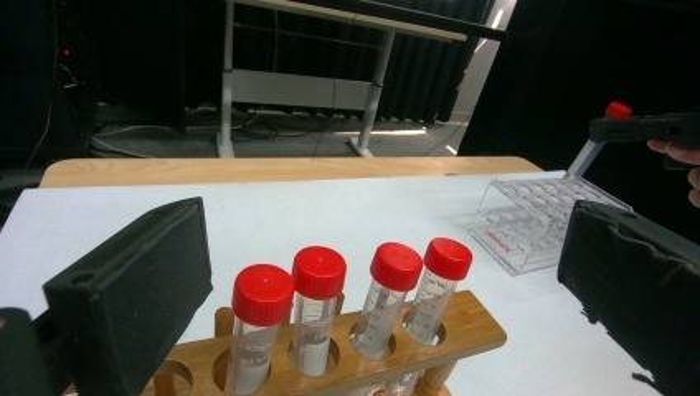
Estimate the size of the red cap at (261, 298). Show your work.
Physical size: about 2.2 cm
Opposite edges: (257, 326), (268, 264)
Size in pixels = sqrt((268 - 257)^2 + (326 - 264)^2) = 63 px
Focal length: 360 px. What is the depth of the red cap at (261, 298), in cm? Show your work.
Depth = focal length * physical size / size in pixels = 360 * 2.2 / 63 = 12.6 cm
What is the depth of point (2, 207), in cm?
109.3
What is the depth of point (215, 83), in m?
2.047
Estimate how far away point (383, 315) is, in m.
0.157
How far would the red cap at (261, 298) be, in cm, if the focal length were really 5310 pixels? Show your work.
Depth = focal length * physical size / size in pixels = 5310 * 2.2 / 63 = 185.4 cm
